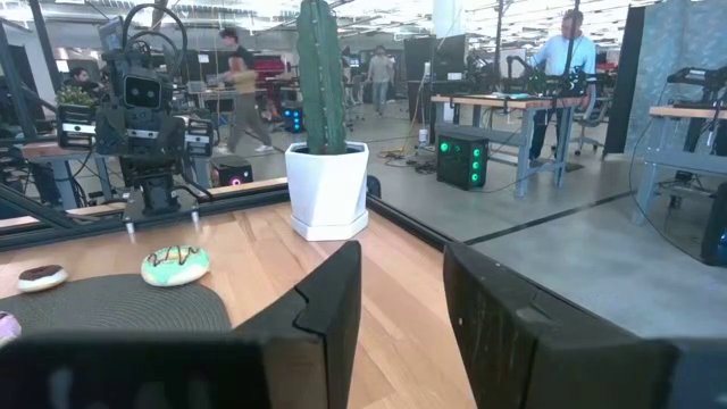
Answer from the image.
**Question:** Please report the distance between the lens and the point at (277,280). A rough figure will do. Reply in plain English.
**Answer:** The distance between the lens and the point at (277,280) is 48 centimetres.

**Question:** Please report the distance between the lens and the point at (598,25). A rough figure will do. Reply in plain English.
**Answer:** The distance between the lens and the point at (598,25) is 390 centimetres.

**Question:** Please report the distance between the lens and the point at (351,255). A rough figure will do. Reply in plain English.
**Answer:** The distance between the lens and the point at (351,255) is 9 centimetres.

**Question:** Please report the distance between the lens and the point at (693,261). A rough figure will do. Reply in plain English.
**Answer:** The distance between the lens and the point at (693,261) is 220 centimetres.

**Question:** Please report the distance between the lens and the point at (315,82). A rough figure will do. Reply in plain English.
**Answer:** The distance between the lens and the point at (315,82) is 56 centimetres.

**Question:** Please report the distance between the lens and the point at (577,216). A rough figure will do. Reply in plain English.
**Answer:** The distance between the lens and the point at (577,216) is 292 centimetres.

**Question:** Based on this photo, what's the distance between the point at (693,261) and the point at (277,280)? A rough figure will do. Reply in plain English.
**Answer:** In the real scene, the point at (693,261) and the point at (277,280) are separated by 273 centimetres, point to point.

